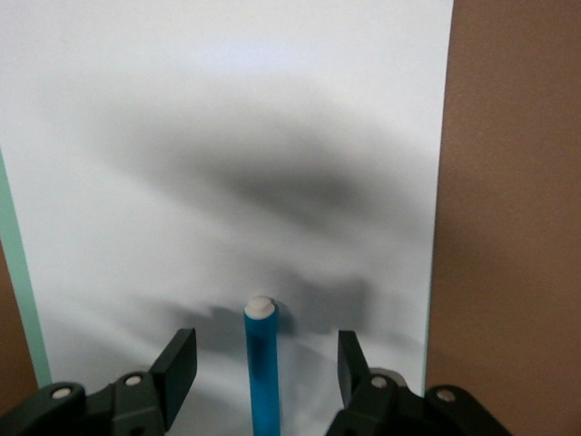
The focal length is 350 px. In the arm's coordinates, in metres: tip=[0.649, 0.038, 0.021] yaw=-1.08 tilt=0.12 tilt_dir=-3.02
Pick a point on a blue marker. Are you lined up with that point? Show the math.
Blue marker: at (260, 313)
Going straight down, the gripper lands at: (271, 335)
Error right in the picture: about -0.005 m
Error up in the picture: about 0.010 m
Picture right, in the arm's axes = (cos(yaw), sin(yaw)) = (cos(-1.08), sin(-1.08)) = (0.471, -0.882)
Picture up, in the arm's axes = (-sin(yaw), cos(yaw)) = (0.882, 0.471)
Move = error right * picture right + error up * picture up = -0.005 * (0.471, -0.882) + 0.010 * (0.882, 0.471) = (0.006, 0.009) m
Goal = tip + move = (0.649, 0.038) + (0.006, 0.009) = (0.655, 0.047) m
Length of the move = sqrt(0.006^2 + 0.009^2) = 0.011 m
Lined up (within 0.02 m)? 0.011 < 0.02, so yes
